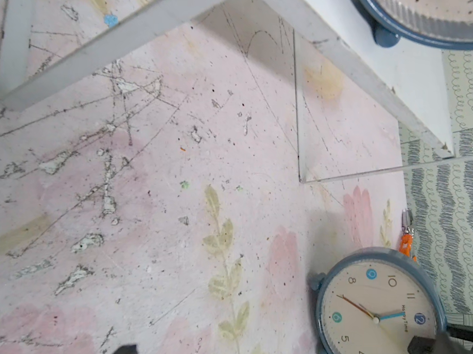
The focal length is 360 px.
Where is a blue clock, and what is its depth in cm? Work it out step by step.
Location: (379, 302)
Edge pixels: (317, 286), (416, 335)
Size in the image = sqrt((416 - 317)^2 + (335 - 286)^2) = 110 px
Actual size ≈ 10.6 cm
Depth = focal length * actual size / size in the image = 360 * 10.6 / 110 = 34.7 cm
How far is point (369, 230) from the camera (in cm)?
55.4
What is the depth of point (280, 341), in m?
0.34
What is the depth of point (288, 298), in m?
0.35
